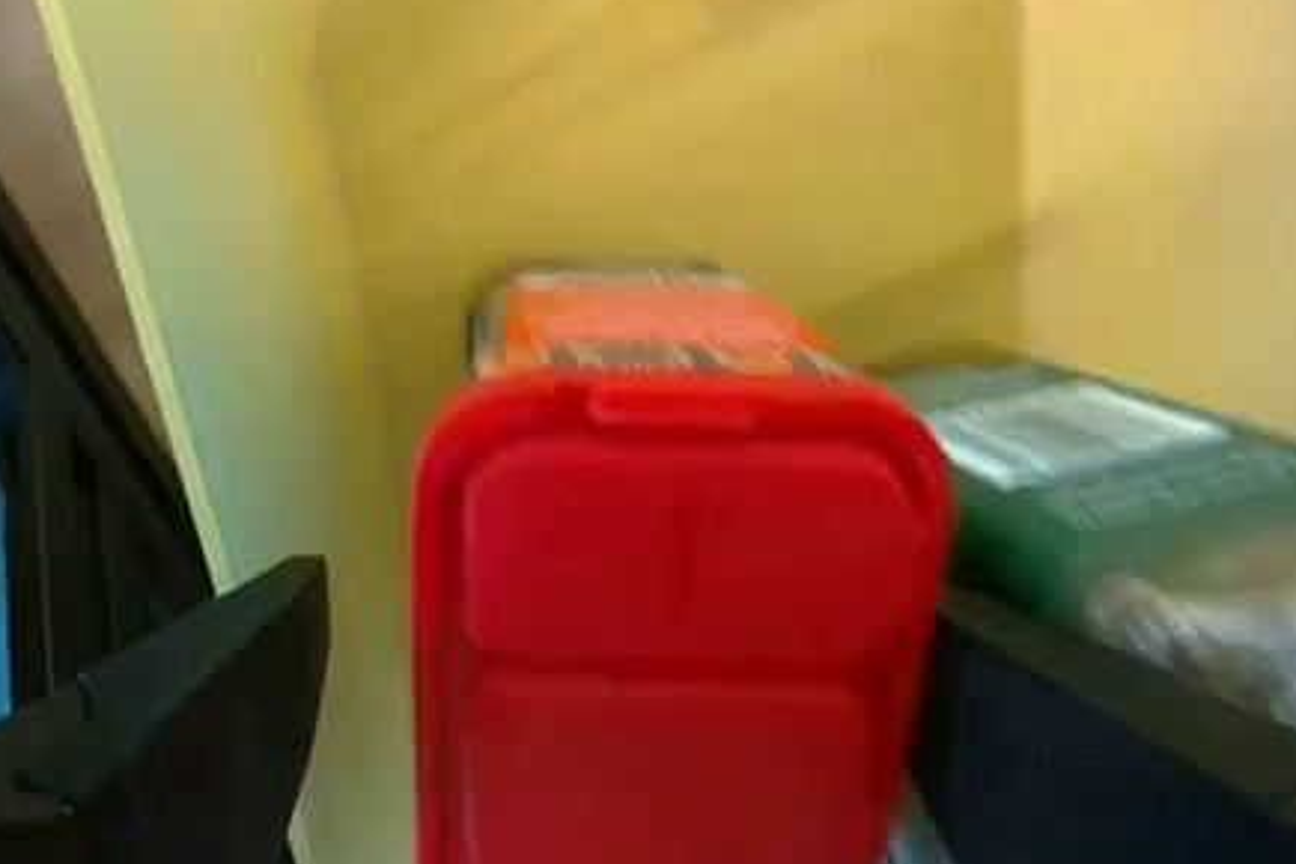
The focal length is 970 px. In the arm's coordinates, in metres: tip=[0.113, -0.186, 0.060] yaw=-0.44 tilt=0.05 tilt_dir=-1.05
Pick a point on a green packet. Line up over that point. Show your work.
Green packet: at (1231, 552)
Where the gripper would land: (604, 599)
Gap right in the image ≈ 0.051 m
Gap up in the image ≈ 0.018 m
Image right, in the arm's axes = (cos(yaw), sin(yaw)) = (cos(-0.44), sin(-0.44)) = (0.905, -0.426)
Image up, in the arm's axes = (-sin(yaw), cos(yaw)) = (0.426, 0.905)
Move = gap right × image right + gap up × image up = 0.051 × (0.905, -0.426) + 0.018 × (0.426, 0.905) = (0.054, -0.005) m
New position = tip + move = (0.113, -0.186) + (0.054, -0.005) = (0.167, -0.191) m
Length of the move = √(0.054² + (-0.005)²) = 0.054 m
Lined up already (within 0.02 m)? 0.054 ≥ 0.02, so no
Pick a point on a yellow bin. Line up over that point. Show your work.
Yellow bin: at (418, 84)
Where the gripper would land: (604, 599)
Gap right in the image ≈ -0.022 m
Gap up in the image ≈ 0.053 m
Image right, in the arm's axes = (cos(yaw), sin(yaw)) = (cos(-0.44), sin(-0.44)) = (0.905, -0.426)
Image up, in the arm's axes = (-sin(yaw), cos(yaw)) = (0.426, 0.905)
Move = gap right × image right + gap up × image up = -0.022 × (0.905, -0.426) + 0.053 × (0.426, 0.905) = (0.003, 0.057) m
New position = tip + move = (0.113, -0.186) + (0.003, 0.057) = (0.116, -0.129) m
Length of the move = √(0.003² + 0.057²) = 0.057 m
Lined up already (within 0.02 m)? 0.057 ≥ 0.02, so no
